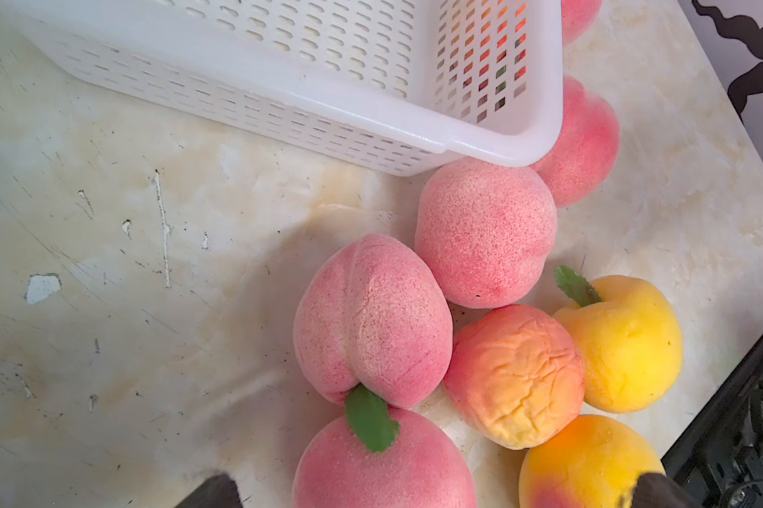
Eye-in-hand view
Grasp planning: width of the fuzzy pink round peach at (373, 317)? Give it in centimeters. ~7.0 centimeters.
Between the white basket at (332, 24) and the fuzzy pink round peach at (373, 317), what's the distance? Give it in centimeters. ~20.5 centimeters.
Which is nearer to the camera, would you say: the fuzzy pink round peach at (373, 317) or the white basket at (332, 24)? The fuzzy pink round peach.
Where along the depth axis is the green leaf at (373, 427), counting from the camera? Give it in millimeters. ~159 millimeters.
